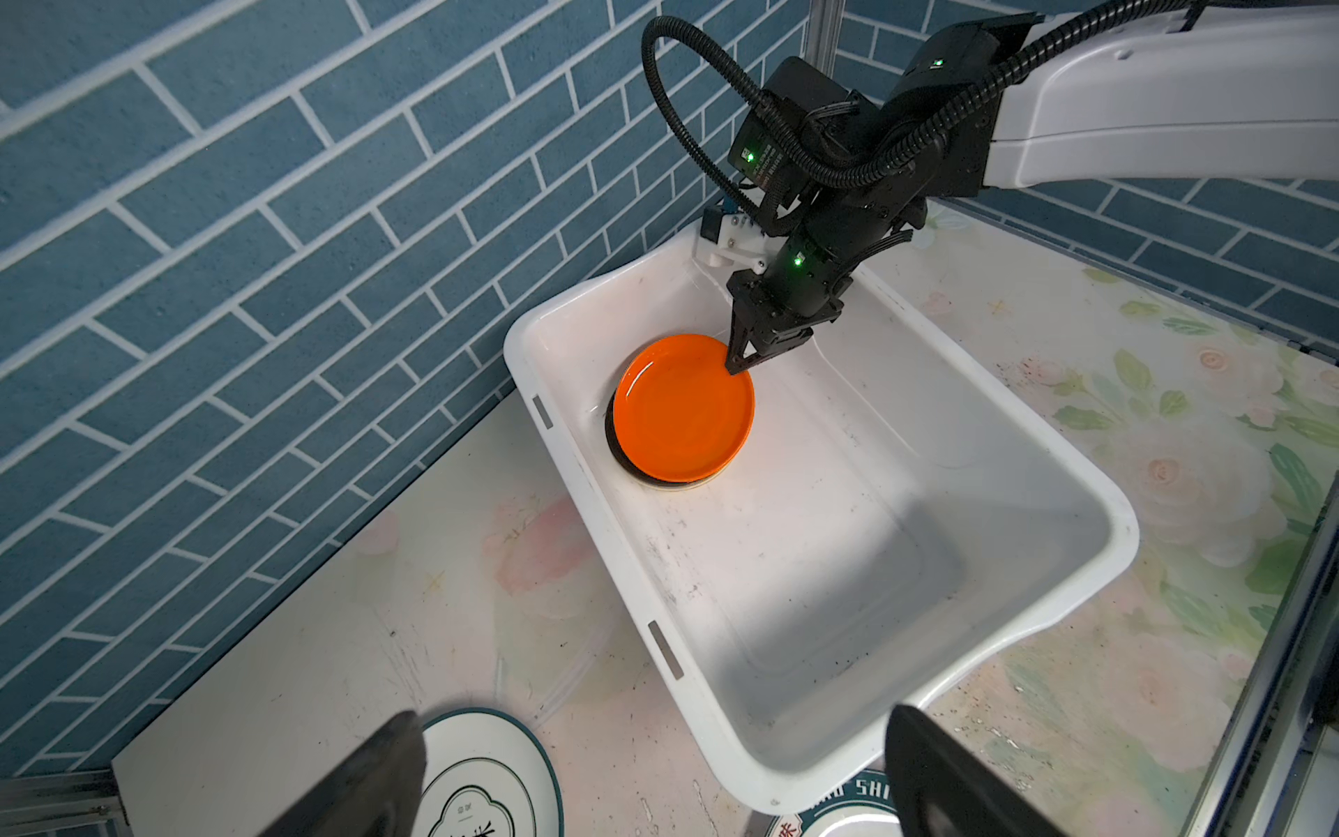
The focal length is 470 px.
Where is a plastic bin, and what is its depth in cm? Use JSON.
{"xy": [904, 527], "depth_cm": 45.9}
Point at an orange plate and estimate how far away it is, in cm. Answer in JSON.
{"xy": [681, 402], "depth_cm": 51.7}
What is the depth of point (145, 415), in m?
0.350
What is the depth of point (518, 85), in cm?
41.2
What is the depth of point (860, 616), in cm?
42.9
